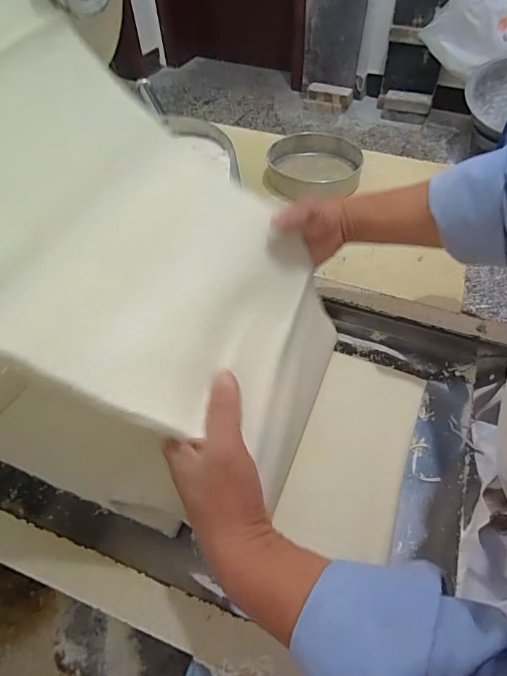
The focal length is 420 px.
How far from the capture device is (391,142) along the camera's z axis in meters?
2.028

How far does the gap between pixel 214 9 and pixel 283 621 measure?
2859 mm

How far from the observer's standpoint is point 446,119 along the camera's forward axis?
7.048 feet

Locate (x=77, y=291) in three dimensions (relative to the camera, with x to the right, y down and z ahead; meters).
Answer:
(-0.120, -0.035, 0.305)

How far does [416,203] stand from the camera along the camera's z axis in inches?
16.80

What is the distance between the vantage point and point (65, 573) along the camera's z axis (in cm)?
36.2

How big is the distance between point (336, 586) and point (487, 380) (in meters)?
0.422

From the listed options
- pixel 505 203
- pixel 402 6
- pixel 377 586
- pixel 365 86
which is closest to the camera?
pixel 377 586

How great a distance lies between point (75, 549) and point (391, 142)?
222.7cm

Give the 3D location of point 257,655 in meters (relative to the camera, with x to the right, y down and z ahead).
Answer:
(0.007, 0.230, 0.318)

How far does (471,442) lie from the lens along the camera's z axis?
47.1 centimetres

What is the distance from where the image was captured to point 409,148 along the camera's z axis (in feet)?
6.466

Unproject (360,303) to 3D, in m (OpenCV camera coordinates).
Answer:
(0.146, -0.049, 0.534)

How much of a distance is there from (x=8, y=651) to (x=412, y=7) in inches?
113.30

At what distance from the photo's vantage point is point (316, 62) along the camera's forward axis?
2.188 m

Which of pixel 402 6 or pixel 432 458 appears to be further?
pixel 402 6

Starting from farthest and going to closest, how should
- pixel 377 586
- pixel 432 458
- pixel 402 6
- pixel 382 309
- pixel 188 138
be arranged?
pixel 402 6 → pixel 188 138 → pixel 382 309 → pixel 432 458 → pixel 377 586

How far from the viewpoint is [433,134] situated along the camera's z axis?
2.060m

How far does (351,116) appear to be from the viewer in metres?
2.282

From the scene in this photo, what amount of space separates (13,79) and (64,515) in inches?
15.72

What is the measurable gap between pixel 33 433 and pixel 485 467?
1.602ft

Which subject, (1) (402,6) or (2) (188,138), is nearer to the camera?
(2) (188,138)

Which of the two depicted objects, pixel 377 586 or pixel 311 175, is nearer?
pixel 377 586
